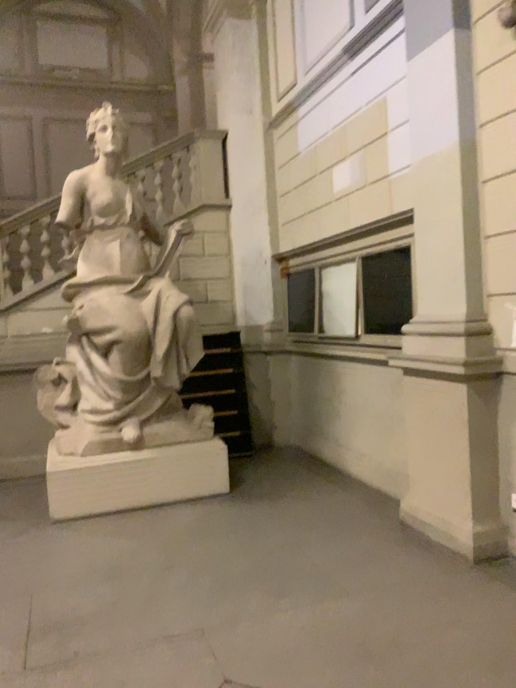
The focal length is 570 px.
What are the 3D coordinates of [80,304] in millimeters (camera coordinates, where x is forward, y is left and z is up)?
(4957, 1525, 284)

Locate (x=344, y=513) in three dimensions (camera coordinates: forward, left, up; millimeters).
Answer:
(4539, -690, -1401)

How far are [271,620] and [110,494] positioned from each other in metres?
2.28

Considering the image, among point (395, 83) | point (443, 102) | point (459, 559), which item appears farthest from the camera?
point (395, 83)

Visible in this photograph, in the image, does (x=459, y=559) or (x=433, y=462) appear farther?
(x=433, y=462)

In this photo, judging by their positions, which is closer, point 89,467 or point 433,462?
point 433,462

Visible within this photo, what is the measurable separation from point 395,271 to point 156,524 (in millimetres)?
2831

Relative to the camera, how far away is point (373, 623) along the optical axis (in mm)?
2949

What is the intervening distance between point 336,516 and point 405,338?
4.91 ft

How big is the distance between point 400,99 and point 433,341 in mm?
2009

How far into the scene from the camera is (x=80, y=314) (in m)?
4.95

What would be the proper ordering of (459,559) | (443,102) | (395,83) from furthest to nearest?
1. (395,83)
2. (443,102)
3. (459,559)

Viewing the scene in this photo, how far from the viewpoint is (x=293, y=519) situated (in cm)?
448

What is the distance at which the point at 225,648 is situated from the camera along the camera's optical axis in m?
2.81

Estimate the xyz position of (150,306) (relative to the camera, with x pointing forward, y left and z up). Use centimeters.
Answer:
(495, 92, 26)

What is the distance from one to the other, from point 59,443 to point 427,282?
11.0ft

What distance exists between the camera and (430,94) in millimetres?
4117

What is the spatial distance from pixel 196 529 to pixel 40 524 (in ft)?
4.31

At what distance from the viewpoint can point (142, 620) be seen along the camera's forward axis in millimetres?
3090

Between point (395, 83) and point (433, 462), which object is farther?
point (395, 83)

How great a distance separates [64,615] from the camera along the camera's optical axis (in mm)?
3172

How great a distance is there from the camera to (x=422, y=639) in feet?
9.16

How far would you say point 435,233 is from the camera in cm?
405
